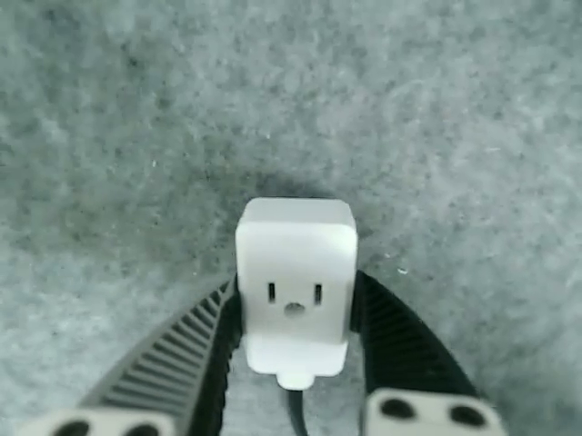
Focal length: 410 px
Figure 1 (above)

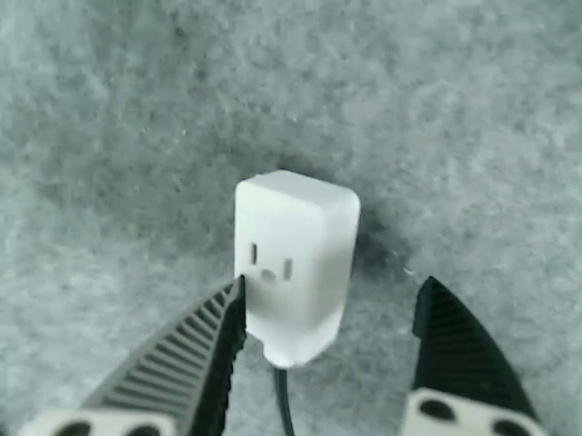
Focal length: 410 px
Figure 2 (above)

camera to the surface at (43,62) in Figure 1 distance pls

Roughly 9.9 cm.

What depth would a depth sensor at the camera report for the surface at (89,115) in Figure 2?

Roughly 11.5 cm.

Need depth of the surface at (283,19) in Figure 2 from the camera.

Roughly 10.4 cm.

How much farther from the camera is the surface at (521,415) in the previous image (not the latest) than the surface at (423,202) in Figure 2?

2.8 cm.

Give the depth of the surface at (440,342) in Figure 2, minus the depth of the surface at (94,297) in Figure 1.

-3.5 cm.

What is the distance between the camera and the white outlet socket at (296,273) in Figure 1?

Roughly 10.0 cm.

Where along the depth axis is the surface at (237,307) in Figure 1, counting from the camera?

Roughly 10.7 cm.

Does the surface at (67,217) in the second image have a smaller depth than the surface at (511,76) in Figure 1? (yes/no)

No.

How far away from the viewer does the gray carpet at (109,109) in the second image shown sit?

Roughly 11.4 cm.

